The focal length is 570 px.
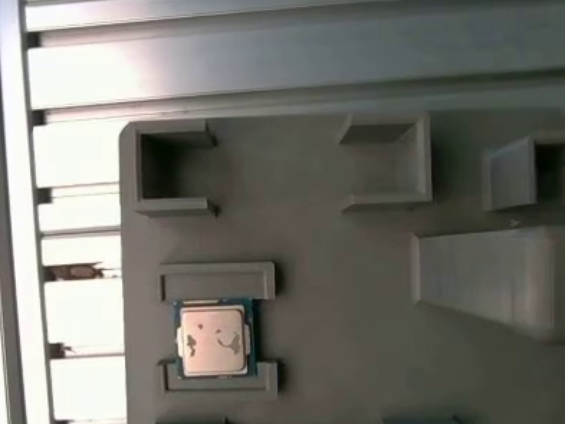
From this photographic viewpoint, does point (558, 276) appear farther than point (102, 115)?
No

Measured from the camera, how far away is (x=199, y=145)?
0.892ft

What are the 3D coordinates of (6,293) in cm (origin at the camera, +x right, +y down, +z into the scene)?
(-14.2, 4.2, 27.9)

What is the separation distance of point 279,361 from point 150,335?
0.065 meters

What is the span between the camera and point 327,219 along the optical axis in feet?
0.913

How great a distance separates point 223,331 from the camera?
0.261 m

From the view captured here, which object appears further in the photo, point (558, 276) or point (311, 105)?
point (311, 105)

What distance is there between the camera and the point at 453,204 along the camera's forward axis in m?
0.281

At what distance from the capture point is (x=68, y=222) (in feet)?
0.927

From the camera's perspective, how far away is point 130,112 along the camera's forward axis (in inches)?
11.33

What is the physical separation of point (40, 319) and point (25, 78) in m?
0.123

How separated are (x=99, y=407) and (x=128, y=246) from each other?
0.278 feet

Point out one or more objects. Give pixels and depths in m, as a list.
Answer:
- cpu [212, 339]: 0.260 m
- grey fixture plate [354, 296]: 0.277 m

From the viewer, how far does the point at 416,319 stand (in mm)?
277

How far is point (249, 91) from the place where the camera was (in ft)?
0.948

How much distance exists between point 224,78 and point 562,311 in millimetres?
199

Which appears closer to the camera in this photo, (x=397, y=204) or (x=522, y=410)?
(x=397, y=204)

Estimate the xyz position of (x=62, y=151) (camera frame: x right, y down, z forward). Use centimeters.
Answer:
(-11.2, -3.1, 28.4)
